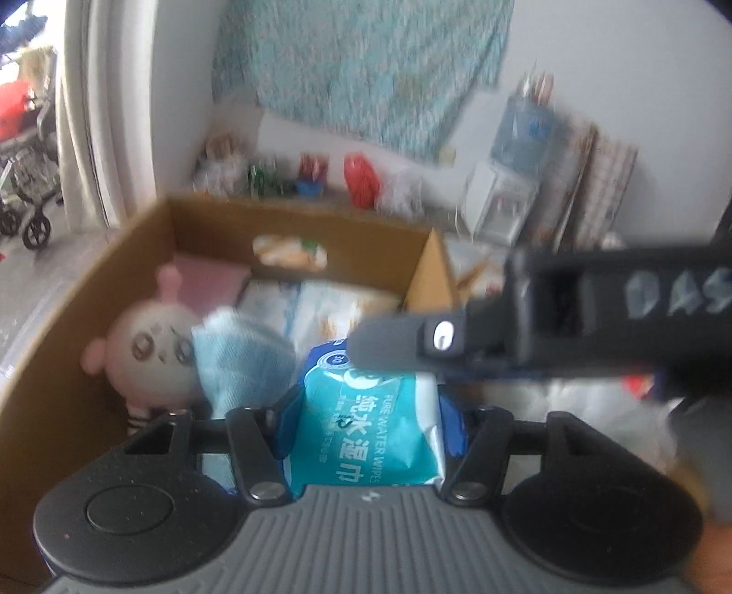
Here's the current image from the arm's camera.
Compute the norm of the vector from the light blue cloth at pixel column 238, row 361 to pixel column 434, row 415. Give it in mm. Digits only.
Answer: 140
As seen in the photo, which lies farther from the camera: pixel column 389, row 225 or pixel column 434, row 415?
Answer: pixel column 389, row 225
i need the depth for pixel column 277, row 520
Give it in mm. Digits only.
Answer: 52
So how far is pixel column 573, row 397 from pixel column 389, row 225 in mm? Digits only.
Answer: 229
